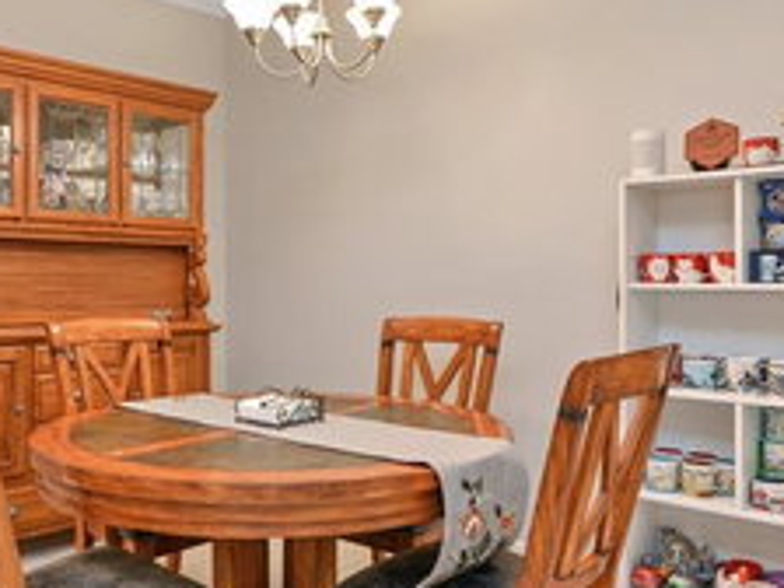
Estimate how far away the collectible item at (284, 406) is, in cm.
219.7
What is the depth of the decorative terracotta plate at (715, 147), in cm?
233.1
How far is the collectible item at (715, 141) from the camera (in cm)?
233.1
